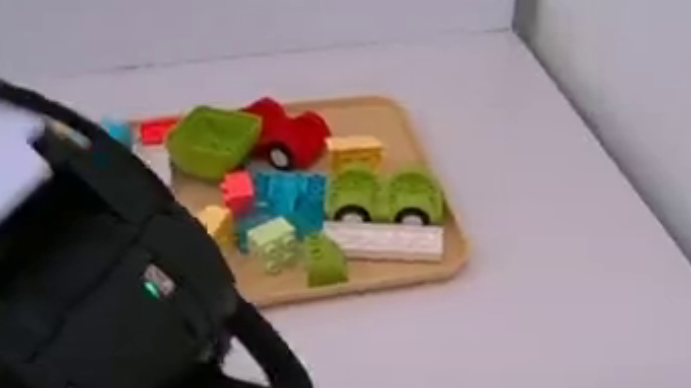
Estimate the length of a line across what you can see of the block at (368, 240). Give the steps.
True size ≈ 8.8 cm
Edges: (329, 239), (441, 244)
Size in pixels = √((441 − 329)² + (244 − 239)²) = 112 px
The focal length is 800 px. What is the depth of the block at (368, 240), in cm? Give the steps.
Distance = focal length × true size / size in pixels = 800 × 8.8 / 112 = 62.9 cm
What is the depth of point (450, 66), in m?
0.866
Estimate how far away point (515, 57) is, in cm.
88.7
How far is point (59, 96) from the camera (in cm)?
79.7
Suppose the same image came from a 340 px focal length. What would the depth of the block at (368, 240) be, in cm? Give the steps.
Distance = focal length × true size / size in pixels = 340 × 8.8 / 112 = 26.7 cm
